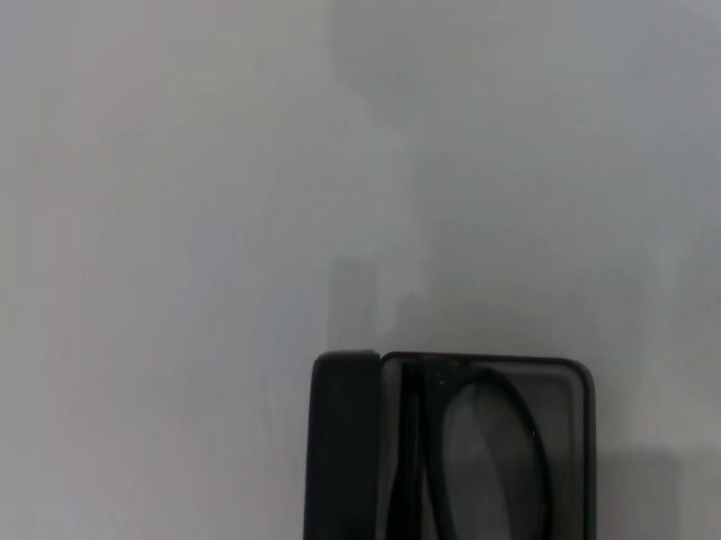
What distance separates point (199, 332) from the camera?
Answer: 0.286 m
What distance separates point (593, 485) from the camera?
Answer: 0.212 m
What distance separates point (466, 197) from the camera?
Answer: 0.239 m
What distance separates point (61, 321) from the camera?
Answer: 0.321 m
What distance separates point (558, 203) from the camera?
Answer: 0.226 m
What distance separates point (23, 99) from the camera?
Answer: 0.345 m
